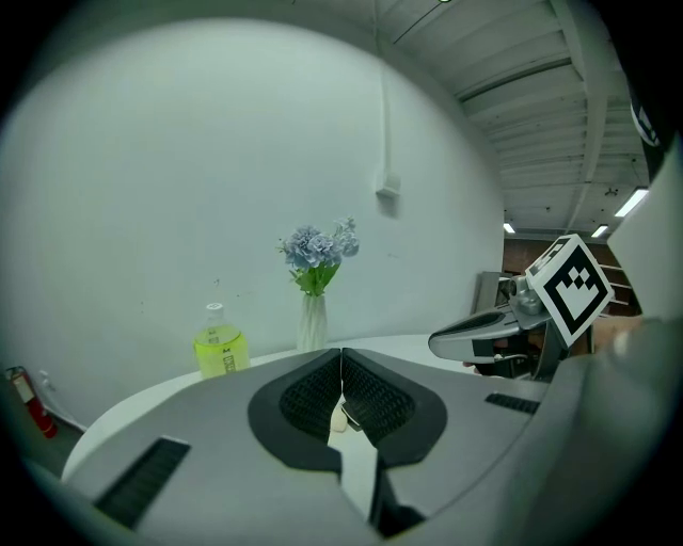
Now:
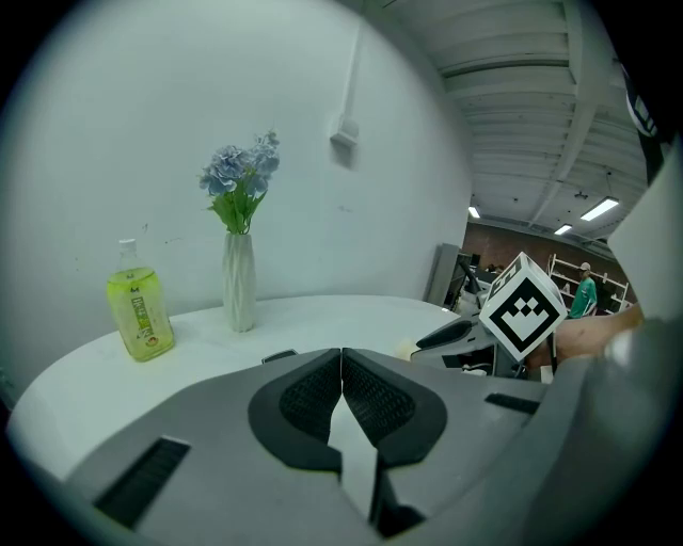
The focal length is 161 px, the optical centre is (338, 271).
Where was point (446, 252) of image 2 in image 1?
[487, 279]
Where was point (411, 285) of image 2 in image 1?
[455, 316]
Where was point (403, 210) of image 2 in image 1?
[444, 247]
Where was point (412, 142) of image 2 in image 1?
[444, 178]
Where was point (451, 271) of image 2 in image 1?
[494, 299]
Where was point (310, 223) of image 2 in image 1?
[363, 272]
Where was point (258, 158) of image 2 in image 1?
[346, 247]
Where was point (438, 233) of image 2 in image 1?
[476, 260]
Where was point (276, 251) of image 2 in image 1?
[336, 300]
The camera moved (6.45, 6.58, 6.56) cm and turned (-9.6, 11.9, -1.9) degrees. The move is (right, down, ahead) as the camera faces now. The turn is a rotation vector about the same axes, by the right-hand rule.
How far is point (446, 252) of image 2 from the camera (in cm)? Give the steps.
In image 1: (487, 279)
Lens distortion: too large to triangulate
Depth: about 111.6 cm
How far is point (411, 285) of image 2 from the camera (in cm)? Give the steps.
In image 1: (455, 316)
Lens distortion: too large to triangulate
Depth: about 105.0 cm
